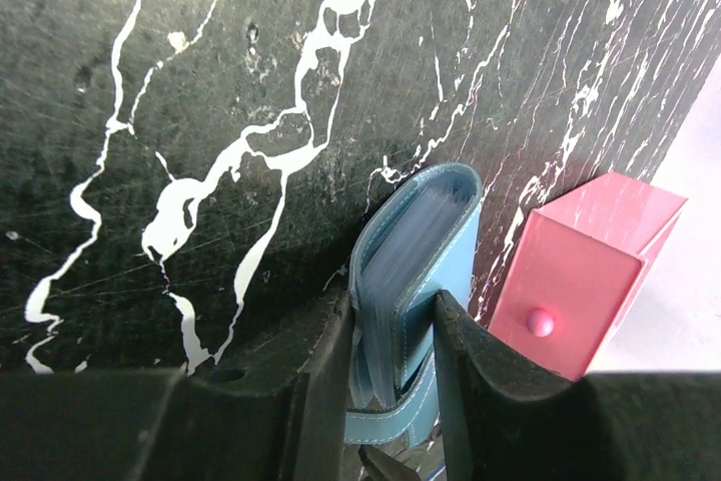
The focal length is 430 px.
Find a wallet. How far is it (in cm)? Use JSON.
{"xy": [415, 248], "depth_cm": 14.4}
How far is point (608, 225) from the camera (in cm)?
28.7
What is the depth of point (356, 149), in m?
0.134
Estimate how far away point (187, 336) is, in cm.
11.7
